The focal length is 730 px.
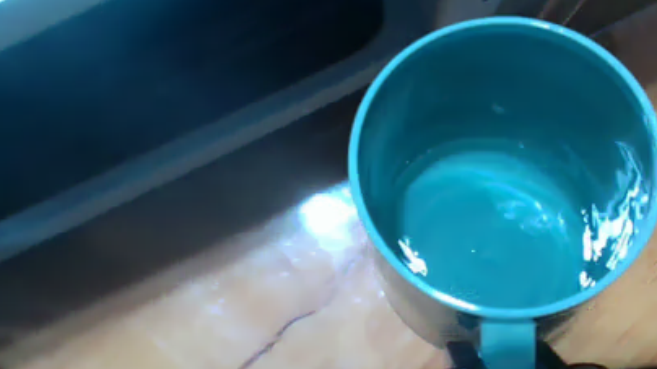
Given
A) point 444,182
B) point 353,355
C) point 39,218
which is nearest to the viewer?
point 444,182

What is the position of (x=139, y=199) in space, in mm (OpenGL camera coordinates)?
(-103, -8, -410)

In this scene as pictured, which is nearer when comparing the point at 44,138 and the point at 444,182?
the point at 444,182

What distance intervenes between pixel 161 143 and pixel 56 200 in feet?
0.184

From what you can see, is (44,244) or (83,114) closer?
(83,114)

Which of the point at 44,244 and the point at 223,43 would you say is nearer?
the point at 223,43

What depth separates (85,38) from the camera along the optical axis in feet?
1.215

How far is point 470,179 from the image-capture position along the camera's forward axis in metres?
0.202

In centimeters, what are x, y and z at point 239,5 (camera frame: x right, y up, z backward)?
(-4.4, 8.9, -37.2)

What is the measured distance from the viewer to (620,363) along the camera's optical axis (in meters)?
0.398

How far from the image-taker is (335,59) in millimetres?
370

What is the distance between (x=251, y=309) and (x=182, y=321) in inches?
1.44

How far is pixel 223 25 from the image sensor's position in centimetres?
37.1

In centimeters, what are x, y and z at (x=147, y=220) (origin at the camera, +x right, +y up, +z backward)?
(-9.9, -2.0, -40.8)

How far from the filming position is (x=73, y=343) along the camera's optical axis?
1.310ft

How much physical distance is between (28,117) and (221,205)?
0.106 metres

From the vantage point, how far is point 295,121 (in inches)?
16.43

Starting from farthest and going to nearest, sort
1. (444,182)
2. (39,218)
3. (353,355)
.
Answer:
(353,355)
(39,218)
(444,182)

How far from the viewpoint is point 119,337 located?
400mm

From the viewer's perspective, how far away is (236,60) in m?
0.369

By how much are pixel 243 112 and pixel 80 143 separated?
7.9cm

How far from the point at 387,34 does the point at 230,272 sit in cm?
15.3

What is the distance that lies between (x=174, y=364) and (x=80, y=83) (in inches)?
6.04
